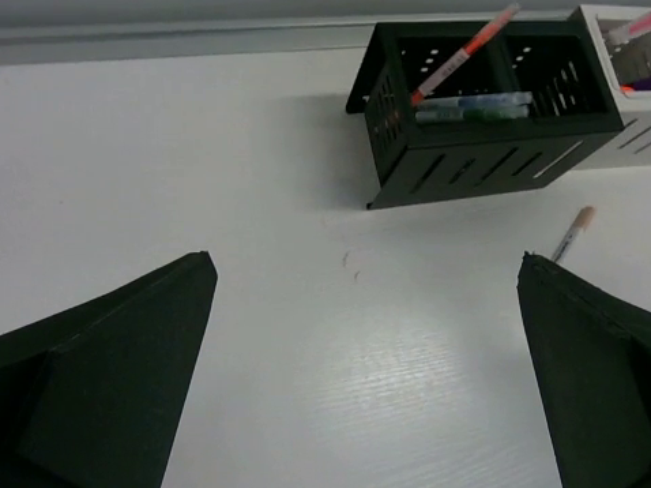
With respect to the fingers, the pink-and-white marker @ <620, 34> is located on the right.
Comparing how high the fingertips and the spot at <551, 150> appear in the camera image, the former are lower.
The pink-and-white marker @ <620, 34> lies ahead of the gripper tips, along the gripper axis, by 0.35 m.
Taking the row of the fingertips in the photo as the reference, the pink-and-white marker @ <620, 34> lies above it.
